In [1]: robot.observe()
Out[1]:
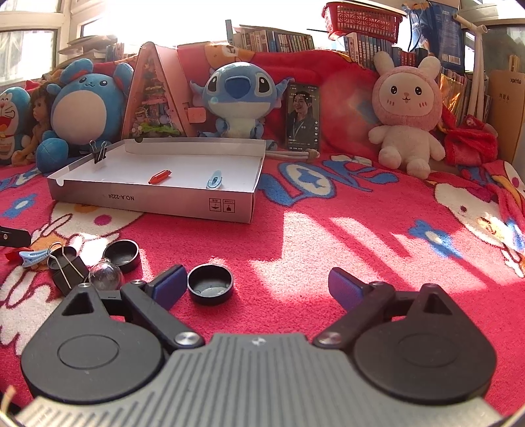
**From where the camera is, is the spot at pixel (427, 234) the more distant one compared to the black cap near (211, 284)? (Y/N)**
Y

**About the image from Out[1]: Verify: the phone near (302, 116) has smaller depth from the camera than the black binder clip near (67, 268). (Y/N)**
N

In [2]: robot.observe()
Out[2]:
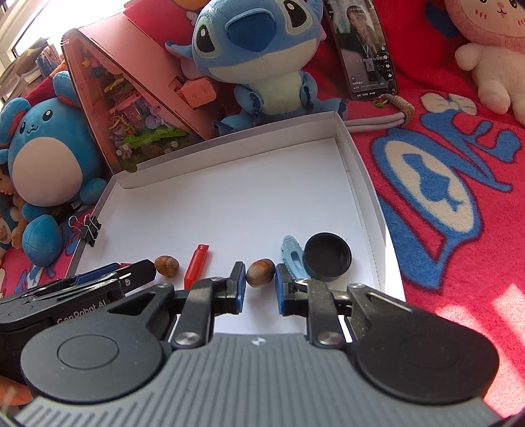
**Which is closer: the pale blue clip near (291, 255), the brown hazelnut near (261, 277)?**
The brown hazelnut

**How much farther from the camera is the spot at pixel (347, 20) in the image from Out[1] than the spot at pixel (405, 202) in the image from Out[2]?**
280 mm

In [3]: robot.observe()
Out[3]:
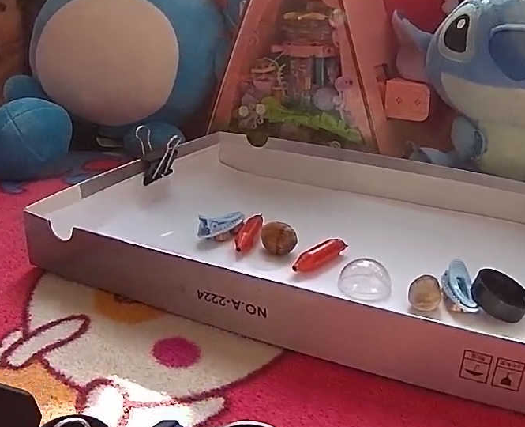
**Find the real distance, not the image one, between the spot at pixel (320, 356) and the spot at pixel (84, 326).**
Around 121 mm

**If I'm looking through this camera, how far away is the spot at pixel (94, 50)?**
Around 526 mm

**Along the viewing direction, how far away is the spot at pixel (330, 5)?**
Around 474 mm

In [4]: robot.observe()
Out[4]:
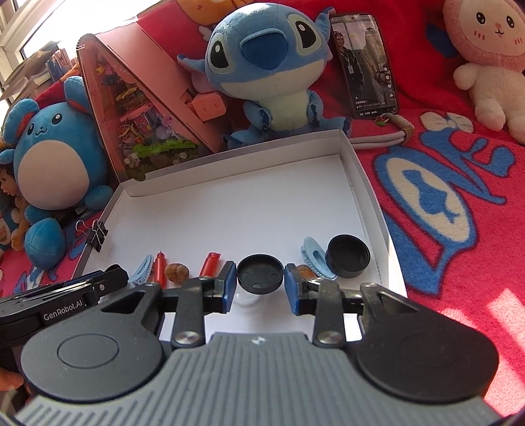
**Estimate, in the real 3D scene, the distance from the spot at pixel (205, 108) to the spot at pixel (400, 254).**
Around 281 mm

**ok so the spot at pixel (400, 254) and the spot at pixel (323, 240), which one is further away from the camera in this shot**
The spot at pixel (323, 240)

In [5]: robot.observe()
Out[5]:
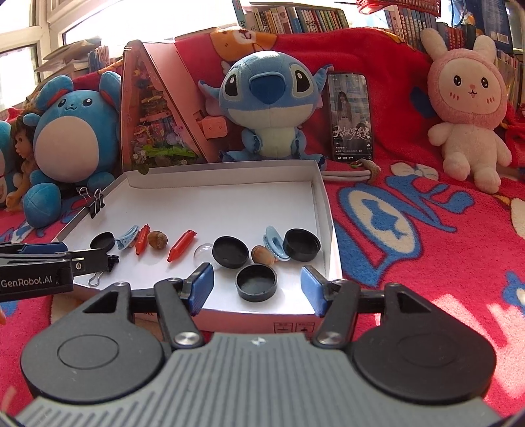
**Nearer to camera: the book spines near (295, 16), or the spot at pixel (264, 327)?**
The spot at pixel (264, 327)

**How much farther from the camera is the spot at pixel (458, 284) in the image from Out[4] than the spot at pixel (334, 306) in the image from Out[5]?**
61 mm

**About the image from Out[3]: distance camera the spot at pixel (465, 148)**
Around 456 mm

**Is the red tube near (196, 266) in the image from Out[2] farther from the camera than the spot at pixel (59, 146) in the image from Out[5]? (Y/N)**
N

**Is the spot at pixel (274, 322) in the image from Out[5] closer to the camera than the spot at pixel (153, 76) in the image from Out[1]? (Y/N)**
Y

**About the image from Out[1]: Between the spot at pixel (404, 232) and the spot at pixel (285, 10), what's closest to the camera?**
The spot at pixel (404, 232)

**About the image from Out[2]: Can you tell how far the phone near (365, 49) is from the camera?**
Around 261 mm

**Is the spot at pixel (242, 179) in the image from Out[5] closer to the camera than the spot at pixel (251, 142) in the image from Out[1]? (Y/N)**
Y

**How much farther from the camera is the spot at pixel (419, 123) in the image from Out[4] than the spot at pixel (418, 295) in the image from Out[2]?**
140 mm

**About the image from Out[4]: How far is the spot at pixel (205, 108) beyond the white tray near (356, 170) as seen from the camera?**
Around 86 mm

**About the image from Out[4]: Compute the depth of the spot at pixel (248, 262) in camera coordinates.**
Around 159 mm

